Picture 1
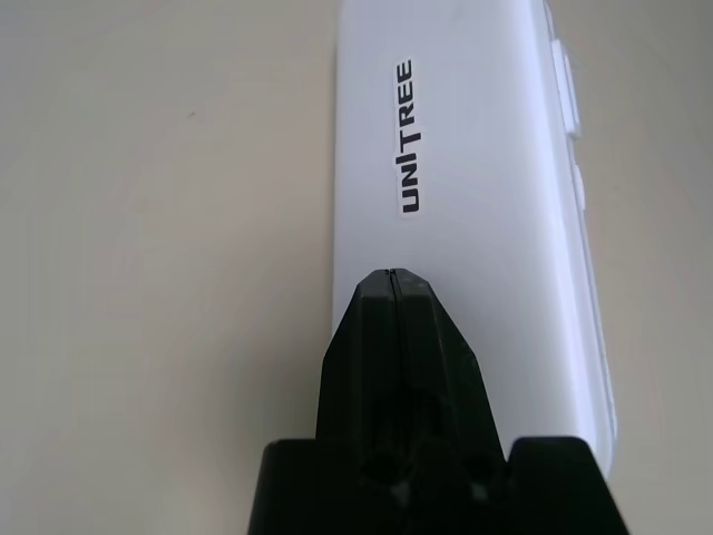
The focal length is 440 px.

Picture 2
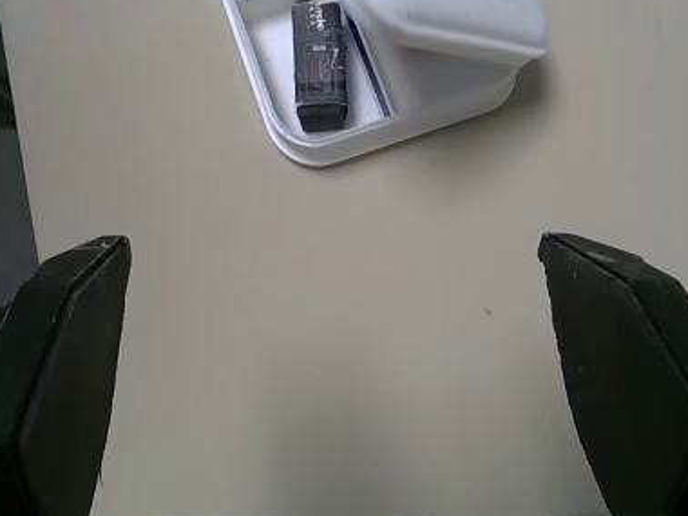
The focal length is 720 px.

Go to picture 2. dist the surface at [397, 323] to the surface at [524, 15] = 4 in
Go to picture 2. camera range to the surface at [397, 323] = 9 in
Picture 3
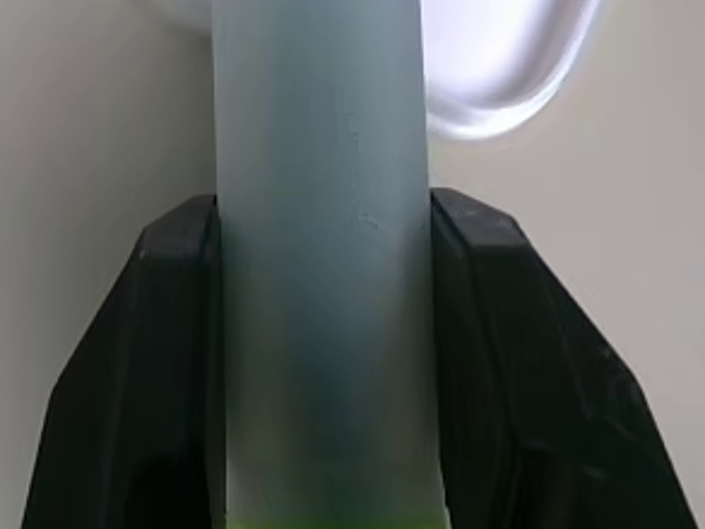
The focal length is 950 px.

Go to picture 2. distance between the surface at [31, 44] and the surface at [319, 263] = 5 in
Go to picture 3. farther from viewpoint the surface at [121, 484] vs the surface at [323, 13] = The surface at [323, 13]
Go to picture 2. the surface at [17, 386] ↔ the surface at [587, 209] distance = 8 in
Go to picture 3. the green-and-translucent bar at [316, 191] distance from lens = 4 in
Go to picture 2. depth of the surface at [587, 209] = 9 in
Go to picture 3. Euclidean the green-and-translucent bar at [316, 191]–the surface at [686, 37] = 4 in
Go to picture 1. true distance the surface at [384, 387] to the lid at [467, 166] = 3 in
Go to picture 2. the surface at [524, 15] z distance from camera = 8 in
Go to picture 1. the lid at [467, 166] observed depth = 5 in
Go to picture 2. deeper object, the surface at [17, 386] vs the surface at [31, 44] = The surface at [31, 44]
